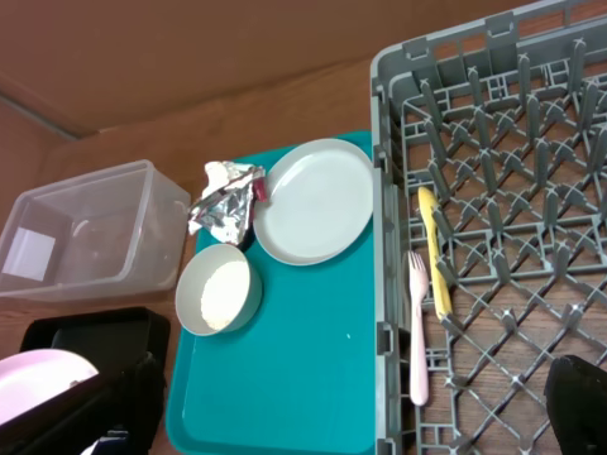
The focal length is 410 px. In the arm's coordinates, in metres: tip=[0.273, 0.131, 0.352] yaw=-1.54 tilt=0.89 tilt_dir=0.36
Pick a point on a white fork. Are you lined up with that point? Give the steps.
White fork: pixel (417, 276)
Where the gripper would land, going straight down: (489, 391)
Error right in the picture ≈ -0.058 m
Error up in the picture ≈ 0.115 m
Picture right, in the arm's axes = (cos(yaw), sin(yaw)) = (cos(-1.54), sin(-1.54)) = (0.031, -1.000)
Picture up, in the arm's axes = (-sin(yaw), cos(yaw)) = (1.000, 0.031)
Move = error right × picture right + error up × picture up = -0.058 × (0.031, -1.000) + 0.115 × (1.000, 0.031) = (0.113, 0.062) m
New position = tip + move = (0.273, 0.131) + (0.113, 0.062) = (0.386, 0.193) m
Length of the move = √(0.113² + 0.062²) = 0.129 m
Lined up (within 0.02 m)? 0.129 ≥ 0.02, so no
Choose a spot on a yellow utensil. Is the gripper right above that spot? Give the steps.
Yellow utensil: pixel (426, 197)
Where the gripper would land, going straight down: (489, 391)
Error right in the picture ≈ -0.043 m
Error up in the picture ≈ 0.203 m
Picture right, in the arm's axes = (cos(yaw), sin(yaw)) = (cos(-1.54), sin(-1.54)) = (0.031, -1.000)
Picture up, in the arm's axes = (-sin(yaw), cos(yaw)) = (1.000, 0.031)
Move = error right × picture right + error up × picture up = -0.043 × (0.031, -1.000) + 0.203 × (1.000, 0.031) = (0.202, 0.049) m
New position = tip + move = (0.273, 0.131) + (0.202, 0.049) = (0.475, 0.180) m
Length of the move = √(0.202² + 0.049²) = 0.208 m
Lined up (within 0.02 m)? 0.208 ≥ 0.02, so no
